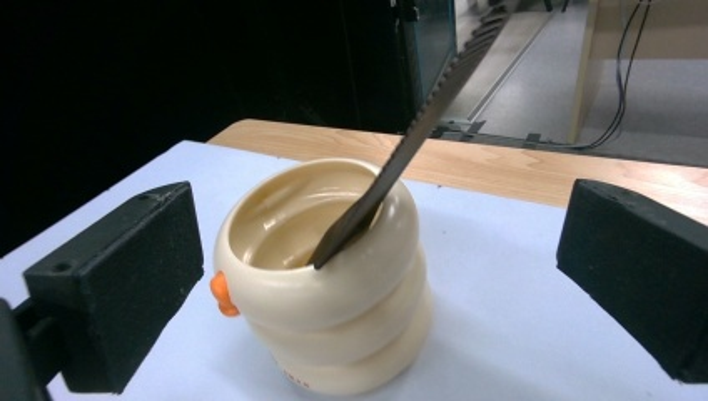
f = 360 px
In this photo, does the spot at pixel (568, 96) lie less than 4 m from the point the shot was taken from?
Yes.
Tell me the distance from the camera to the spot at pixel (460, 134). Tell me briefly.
Approximately 1.65 m.
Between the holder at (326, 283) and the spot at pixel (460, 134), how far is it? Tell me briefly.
Roughly 1.62 m.
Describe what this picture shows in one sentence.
A dark, toothed tool leans in a cream ribbed cup with a small orange detail, on a pale blue-white surface between two black gripper jaws.
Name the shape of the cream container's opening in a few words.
Round, like a circle
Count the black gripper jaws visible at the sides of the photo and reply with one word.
Two
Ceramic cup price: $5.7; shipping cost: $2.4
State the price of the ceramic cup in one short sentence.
The ceramic cup's price is $5.7.
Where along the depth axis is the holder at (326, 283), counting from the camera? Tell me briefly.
Approximately 0.14 m.
